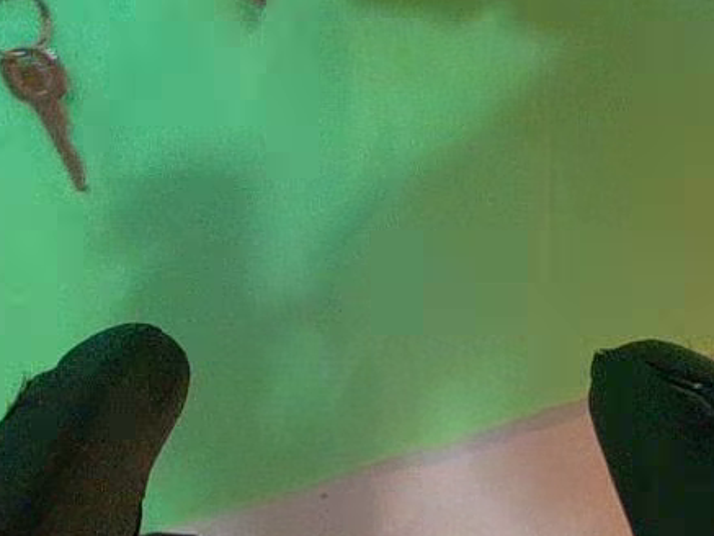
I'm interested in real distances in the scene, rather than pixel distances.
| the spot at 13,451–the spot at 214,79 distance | 180 millimetres |
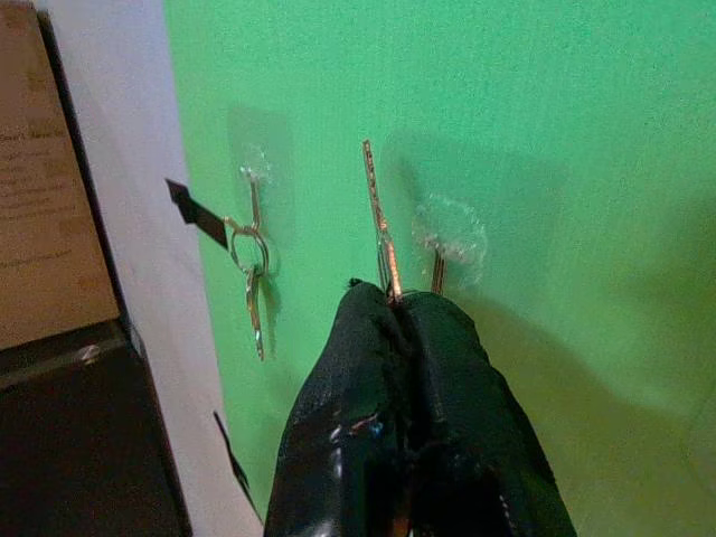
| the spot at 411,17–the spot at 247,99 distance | 92 millimetres |
